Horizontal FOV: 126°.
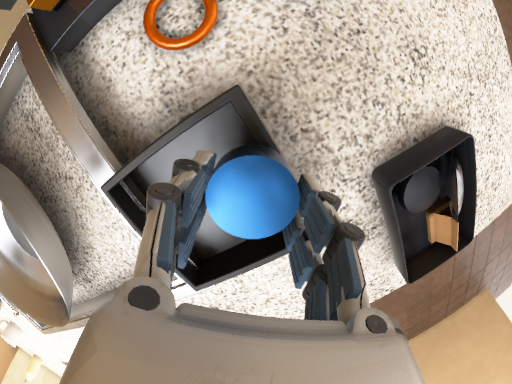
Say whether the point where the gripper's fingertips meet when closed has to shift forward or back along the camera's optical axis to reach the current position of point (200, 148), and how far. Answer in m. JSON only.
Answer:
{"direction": "forward", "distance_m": 0.050}

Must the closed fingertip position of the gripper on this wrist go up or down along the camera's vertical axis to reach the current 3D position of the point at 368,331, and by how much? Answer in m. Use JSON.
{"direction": "down", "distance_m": 0.028}

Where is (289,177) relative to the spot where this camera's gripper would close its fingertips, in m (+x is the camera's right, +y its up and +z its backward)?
(0.023, 0.018, 0.008)

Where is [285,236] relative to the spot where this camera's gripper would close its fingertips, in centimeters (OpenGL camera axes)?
(2.4, -2.2, -1.4)

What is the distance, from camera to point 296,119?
212 millimetres

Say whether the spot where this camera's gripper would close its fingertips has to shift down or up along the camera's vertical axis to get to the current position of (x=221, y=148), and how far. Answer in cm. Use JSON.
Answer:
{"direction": "up", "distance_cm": 4.7}

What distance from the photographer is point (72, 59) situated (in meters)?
0.170

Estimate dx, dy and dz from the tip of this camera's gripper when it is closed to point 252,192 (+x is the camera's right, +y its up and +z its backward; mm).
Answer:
(1, 9, 4)

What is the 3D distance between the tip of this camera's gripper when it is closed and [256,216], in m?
0.008

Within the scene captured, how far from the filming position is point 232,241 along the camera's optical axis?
242 millimetres

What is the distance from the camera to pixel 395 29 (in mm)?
167

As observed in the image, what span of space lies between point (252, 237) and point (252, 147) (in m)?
0.061

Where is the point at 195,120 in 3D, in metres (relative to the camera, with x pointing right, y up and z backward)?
(-0.041, 0.048, -0.148)

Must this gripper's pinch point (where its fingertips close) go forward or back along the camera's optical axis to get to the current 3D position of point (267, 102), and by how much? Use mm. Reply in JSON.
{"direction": "forward", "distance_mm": 56}

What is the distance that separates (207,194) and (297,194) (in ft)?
0.186

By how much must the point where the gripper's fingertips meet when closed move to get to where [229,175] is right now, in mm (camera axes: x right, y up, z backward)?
(-13, 19, 9)

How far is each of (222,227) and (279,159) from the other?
59 mm

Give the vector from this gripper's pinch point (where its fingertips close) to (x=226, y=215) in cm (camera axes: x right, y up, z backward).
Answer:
(-1.6, -0.6, -0.3)

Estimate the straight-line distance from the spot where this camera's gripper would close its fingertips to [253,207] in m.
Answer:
0.002

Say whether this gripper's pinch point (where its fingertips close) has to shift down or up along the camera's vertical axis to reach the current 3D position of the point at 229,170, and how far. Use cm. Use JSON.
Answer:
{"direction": "up", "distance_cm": 2.2}
